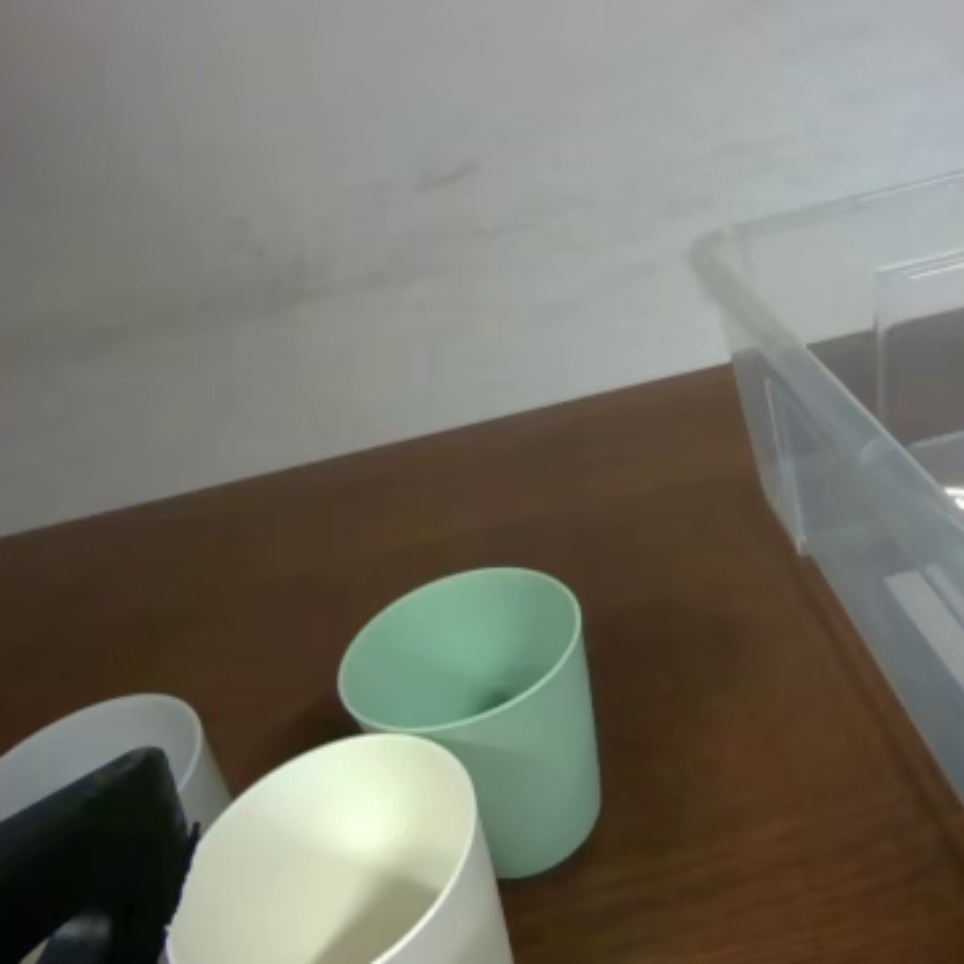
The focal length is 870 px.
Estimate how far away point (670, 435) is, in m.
0.556
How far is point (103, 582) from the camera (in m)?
0.546
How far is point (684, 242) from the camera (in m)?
0.592
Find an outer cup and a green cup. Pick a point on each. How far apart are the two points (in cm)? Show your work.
Outer cup: pixel (341, 874), depth: about 25.4 cm
Green cup: pixel (464, 660), depth: about 31.9 cm
Difference in the image plane: about 5.7 cm
Depth difference = 31.9 - 25.4 = 6.5 cm
Straight-line distance = sqrt(difference in the image plane^2 + depth difference^2) = sqrt(5.7^2 + 6.5^2) = 8.6 cm
